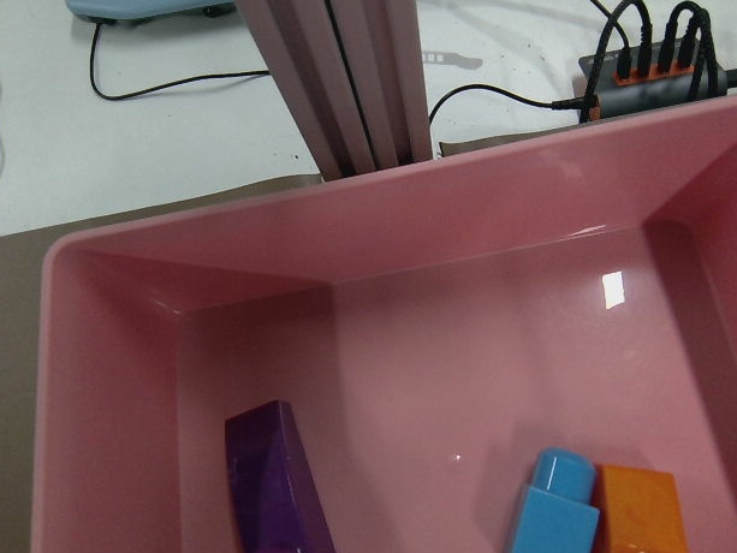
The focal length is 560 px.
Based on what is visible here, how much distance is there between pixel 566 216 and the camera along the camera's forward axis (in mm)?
291

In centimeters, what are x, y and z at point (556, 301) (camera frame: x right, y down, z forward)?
(10.4, 1.4, 30.5)

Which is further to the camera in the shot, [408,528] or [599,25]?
[599,25]

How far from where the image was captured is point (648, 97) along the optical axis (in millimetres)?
418

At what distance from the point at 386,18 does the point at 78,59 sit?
0.50 m

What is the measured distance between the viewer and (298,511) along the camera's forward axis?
0.848 feet

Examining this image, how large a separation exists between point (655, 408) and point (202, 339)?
0.829 ft

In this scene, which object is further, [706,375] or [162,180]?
[162,180]

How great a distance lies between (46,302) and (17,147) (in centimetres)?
40.1

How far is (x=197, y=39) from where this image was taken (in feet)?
1.84

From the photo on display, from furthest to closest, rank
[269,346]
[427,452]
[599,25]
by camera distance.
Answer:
[599,25] → [269,346] → [427,452]

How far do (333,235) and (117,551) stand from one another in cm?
17.5

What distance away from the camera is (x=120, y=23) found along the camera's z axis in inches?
23.02

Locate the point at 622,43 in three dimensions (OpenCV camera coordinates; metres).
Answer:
(0.218, -0.200, 0.474)

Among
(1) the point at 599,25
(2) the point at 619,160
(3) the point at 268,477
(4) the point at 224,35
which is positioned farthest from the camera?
(4) the point at 224,35

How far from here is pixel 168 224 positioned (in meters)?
0.25

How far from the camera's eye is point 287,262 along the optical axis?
0.979 feet

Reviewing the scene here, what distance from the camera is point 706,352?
284 millimetres

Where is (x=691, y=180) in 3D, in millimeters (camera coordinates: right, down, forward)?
(159, -47, 271)

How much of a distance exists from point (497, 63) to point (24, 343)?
0.43 m

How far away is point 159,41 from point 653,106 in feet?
1.53

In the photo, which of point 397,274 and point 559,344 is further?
point 397,274

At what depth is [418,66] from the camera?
0.760 ft
